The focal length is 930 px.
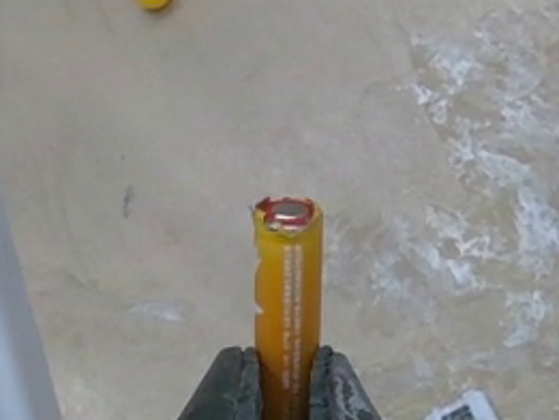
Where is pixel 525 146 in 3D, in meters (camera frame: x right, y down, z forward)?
(0.091, -0.023, 0.343)

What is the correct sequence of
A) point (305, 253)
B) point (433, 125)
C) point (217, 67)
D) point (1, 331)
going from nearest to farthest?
point (305, 253)
point (1, 331)
point (433, 125)
point (217, 67)

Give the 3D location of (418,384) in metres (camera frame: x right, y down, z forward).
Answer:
(0.050, 0.062, 0.332)

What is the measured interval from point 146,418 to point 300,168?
0.115 metres

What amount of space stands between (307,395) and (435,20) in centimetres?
27.7

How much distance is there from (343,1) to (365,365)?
0.151 metres

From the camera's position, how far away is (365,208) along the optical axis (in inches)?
14.09

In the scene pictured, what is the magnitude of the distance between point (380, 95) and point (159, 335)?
129mm

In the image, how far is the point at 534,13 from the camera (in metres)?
0.357

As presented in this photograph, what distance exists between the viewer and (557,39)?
351 millimetres

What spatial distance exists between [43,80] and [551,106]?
0.740 ft

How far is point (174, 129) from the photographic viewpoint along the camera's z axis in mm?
396

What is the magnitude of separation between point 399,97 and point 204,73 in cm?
8.7

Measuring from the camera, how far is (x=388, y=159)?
1.181 ft

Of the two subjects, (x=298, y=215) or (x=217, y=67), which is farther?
(x=217, y=67)

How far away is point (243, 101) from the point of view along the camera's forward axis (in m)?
0.389

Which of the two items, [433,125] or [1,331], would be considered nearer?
[1,331]

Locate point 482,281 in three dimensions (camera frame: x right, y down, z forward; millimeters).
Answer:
(74, 26, 335)

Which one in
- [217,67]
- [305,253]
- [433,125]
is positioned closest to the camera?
[305,253]

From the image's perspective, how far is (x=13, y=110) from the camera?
16.86 inches

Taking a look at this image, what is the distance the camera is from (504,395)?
321mm

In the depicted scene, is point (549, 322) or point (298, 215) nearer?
point (298, 215)

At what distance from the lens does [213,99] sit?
1.293 ft
